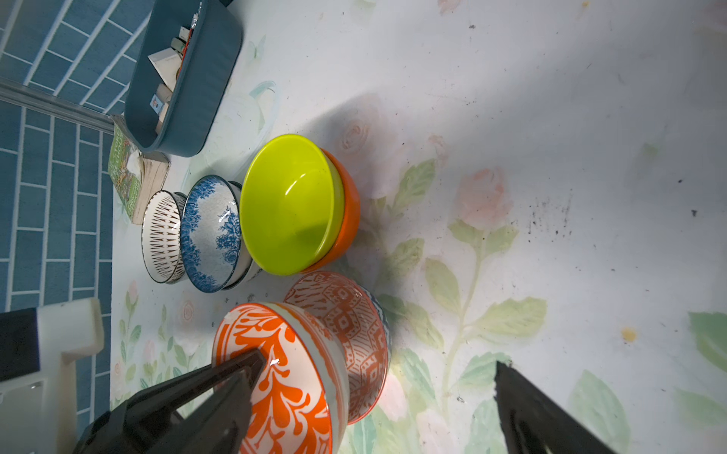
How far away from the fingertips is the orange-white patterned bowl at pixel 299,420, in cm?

Around 11 centimetres, I'd say.

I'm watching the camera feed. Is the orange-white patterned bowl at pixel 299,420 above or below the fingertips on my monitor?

The orange-white patterned bowl at pixel 299,420 appears below the fingertips in the 2D image.

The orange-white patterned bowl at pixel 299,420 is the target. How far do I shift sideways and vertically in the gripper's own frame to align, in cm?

It's 5 centimetres to the left and 9 centimetres down.

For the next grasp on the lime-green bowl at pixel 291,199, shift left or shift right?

Looks like left.

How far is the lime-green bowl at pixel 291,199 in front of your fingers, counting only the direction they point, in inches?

7 inches from the fingertips.

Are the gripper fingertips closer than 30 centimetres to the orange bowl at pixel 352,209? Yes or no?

yes

